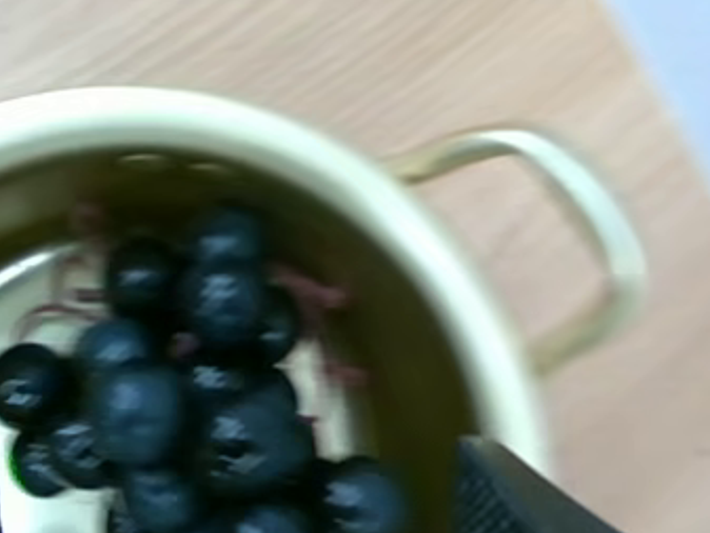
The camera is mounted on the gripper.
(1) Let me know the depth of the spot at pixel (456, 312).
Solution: 17.1 cm
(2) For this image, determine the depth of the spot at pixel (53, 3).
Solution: 21.8 cm
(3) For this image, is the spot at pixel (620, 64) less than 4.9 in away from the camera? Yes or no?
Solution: no
